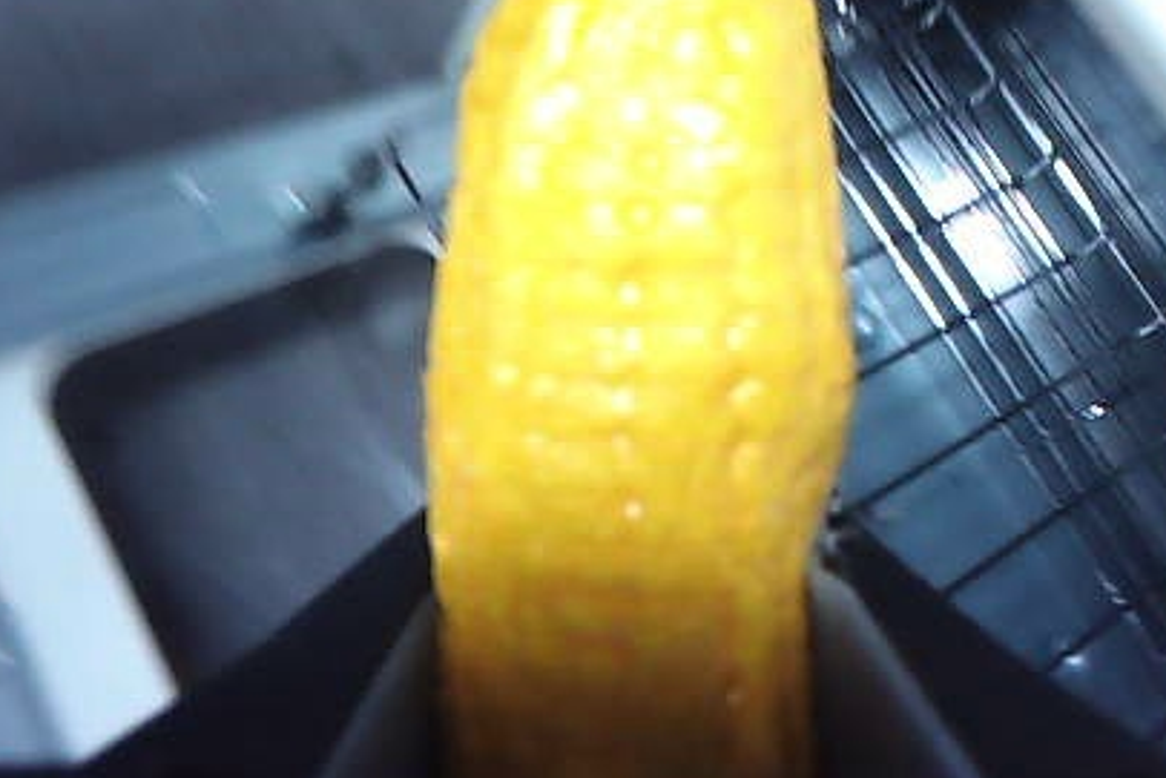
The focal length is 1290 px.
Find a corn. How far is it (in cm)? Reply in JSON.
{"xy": [641, 308], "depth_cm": 9.5}
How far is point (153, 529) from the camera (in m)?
0.280
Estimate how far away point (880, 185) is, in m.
0.383
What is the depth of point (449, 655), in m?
0.102
